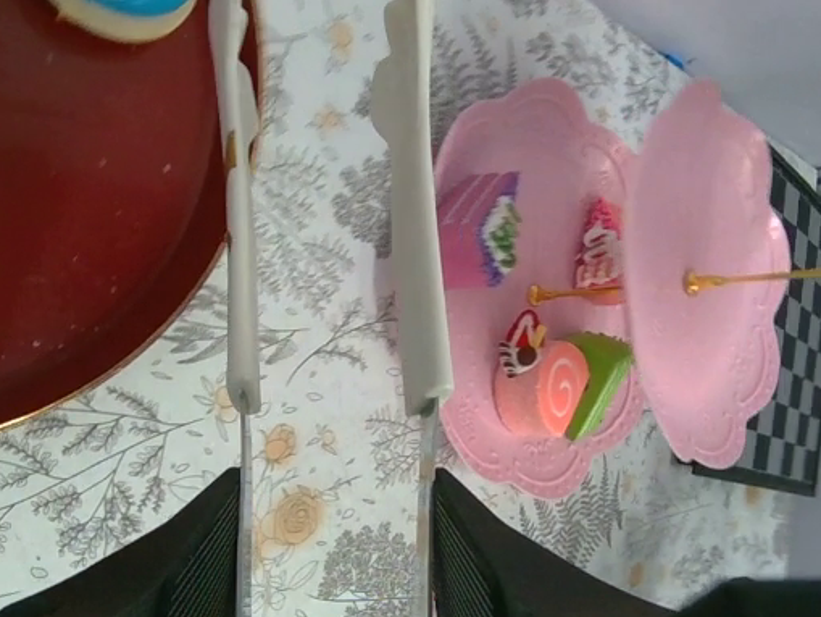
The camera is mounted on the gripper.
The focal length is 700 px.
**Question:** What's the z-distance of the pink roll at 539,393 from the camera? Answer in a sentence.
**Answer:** The pink roll at 539,393 sits about 41.1 cm away.

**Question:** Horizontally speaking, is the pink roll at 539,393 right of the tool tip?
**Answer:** Yes.

